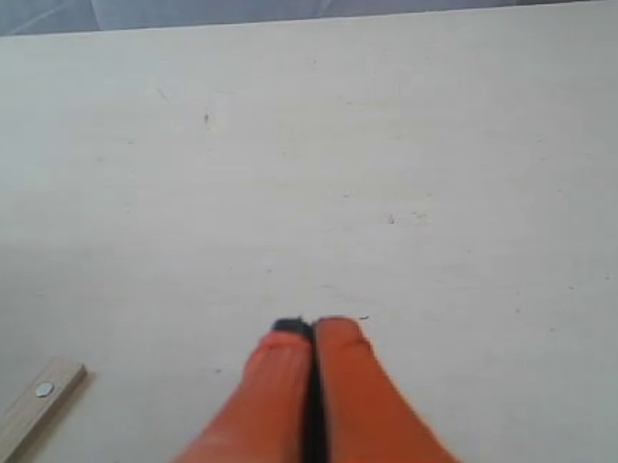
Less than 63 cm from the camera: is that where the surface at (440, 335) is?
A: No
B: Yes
B
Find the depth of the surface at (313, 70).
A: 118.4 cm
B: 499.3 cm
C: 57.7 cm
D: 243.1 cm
C
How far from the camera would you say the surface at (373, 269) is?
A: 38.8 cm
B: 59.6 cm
A
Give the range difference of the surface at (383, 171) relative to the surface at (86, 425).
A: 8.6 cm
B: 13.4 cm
B
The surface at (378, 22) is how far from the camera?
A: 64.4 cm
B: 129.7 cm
A
